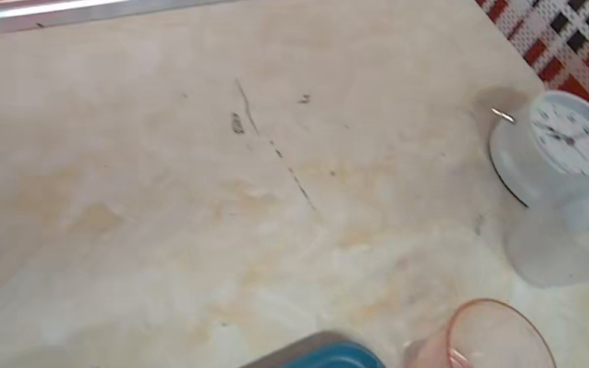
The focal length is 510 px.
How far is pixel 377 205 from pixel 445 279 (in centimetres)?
7.8

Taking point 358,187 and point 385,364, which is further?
point 358,187

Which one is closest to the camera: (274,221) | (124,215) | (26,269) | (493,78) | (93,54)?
(26,269)

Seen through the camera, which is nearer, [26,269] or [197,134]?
[26,269]

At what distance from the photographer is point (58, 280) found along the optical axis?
35.7cm

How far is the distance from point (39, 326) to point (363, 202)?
0.27 meters

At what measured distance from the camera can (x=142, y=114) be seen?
1.437 feet

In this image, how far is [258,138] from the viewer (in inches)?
18.11

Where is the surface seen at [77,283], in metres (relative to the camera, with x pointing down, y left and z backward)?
(0.063, 0.152, -0.360)

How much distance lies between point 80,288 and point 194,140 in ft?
0.48

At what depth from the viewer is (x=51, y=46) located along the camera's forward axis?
445mm

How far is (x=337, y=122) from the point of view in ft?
1.62

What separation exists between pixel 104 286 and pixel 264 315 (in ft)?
0.38

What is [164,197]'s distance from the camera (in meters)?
0.41

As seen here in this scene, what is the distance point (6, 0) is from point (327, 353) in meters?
0.43

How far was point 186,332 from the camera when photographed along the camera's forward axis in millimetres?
365

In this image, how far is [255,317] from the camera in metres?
0.38

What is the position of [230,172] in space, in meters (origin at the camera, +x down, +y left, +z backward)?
(-0.011, 0.056, -0.435)

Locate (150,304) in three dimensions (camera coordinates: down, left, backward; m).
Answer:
(0.078, 0.102, -0.367)

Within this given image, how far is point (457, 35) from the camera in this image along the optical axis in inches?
23.98

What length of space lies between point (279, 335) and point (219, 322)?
0.04m

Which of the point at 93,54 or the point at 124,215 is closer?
the point at 124,215

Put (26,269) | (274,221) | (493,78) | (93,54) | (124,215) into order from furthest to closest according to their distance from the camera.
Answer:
1. (493,78)
2. (93,54)
3. (274,221)
4. (124,215)
5. (26,269)
